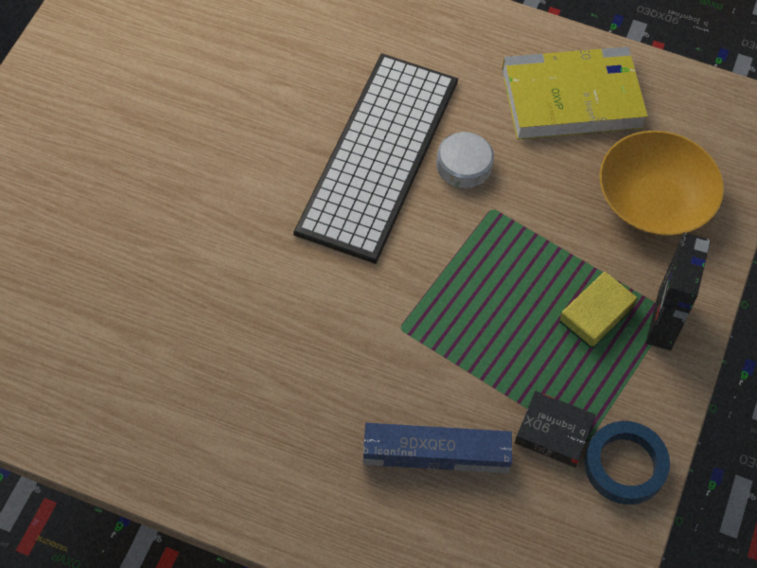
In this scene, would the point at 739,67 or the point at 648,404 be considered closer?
the point at 648,404

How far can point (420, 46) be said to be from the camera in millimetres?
2217

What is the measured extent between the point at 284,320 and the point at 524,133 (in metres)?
0.482

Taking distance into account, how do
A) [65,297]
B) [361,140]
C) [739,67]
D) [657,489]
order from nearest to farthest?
[657,489]
[65,297]
[361,140]
[739,67]

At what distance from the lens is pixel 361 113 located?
212.9 centimetres

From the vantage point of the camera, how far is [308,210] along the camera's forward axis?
2.042m

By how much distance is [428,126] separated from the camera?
212.1 centimetres

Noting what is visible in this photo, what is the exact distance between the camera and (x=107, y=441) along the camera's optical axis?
73.55 inches

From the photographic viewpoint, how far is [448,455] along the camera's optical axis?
6.014ft

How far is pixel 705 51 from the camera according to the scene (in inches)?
127.90

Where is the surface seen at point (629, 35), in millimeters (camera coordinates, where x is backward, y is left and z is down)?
(-3265, -591, -585)

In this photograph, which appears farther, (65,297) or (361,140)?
(361,140)

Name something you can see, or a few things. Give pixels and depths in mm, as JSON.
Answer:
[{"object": "box", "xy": [677, 291], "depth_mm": 1828}, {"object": "bowl", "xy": [661, 183], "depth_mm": 2100}]

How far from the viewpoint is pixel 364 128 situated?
2.115 m

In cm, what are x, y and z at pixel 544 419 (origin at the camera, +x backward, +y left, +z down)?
(-187.6, -22.5, 18.4)

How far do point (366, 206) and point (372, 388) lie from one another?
0.289 meters

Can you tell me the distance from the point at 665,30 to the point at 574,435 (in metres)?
1.673

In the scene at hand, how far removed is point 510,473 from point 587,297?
0.283 m
